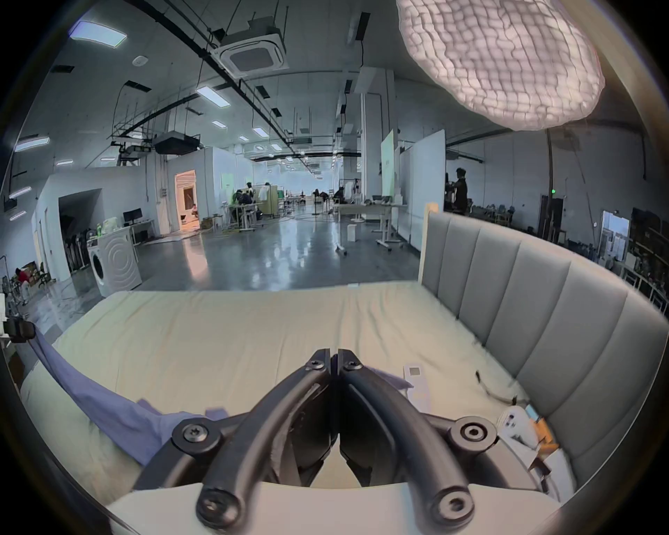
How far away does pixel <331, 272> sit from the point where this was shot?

2379 mm.

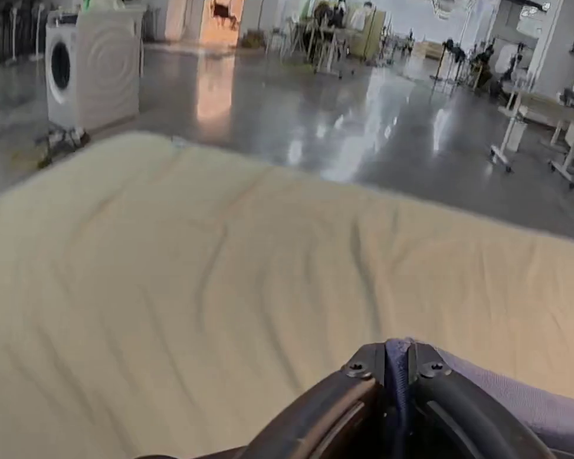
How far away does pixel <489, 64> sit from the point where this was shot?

5479 mm.

